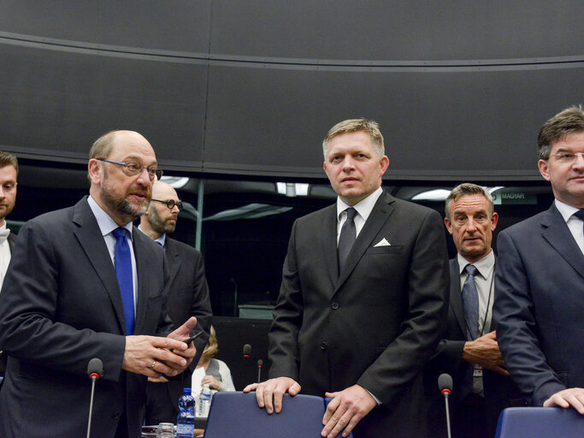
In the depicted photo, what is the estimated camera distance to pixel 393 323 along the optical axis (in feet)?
6.88

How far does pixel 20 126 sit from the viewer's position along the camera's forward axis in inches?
195

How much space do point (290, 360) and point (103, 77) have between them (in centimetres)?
375

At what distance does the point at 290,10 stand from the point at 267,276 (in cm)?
231

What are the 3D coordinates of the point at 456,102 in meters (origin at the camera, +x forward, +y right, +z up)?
(5.18, 1.35, 0.96)

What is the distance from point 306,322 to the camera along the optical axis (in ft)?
7.26

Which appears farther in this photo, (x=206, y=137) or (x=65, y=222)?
(x=206, y=137)

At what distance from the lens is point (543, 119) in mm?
5023

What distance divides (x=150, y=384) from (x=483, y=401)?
5.22 ft

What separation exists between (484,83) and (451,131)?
49 centimetres

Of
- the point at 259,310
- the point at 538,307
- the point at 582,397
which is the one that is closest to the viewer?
the point at 582,397

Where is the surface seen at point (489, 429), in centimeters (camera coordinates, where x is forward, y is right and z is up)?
(264, 83, -88)

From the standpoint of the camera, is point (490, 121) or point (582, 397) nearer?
point (582, 397)

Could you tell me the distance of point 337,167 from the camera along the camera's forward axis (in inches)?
89.9

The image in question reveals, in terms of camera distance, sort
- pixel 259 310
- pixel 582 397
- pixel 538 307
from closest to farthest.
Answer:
1. pixel 582 397
2. pixel 538 307
3. pixel 259 310

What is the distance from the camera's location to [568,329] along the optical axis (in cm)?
200

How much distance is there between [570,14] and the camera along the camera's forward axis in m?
5.20

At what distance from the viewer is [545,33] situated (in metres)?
5.20

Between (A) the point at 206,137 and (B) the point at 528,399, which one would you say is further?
(A) the point at 206,137

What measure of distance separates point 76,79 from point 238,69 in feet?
4.36

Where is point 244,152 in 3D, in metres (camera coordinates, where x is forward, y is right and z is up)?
(5.21, -0.39, 0.55)

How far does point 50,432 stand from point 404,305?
116 cm

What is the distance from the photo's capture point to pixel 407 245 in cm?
214
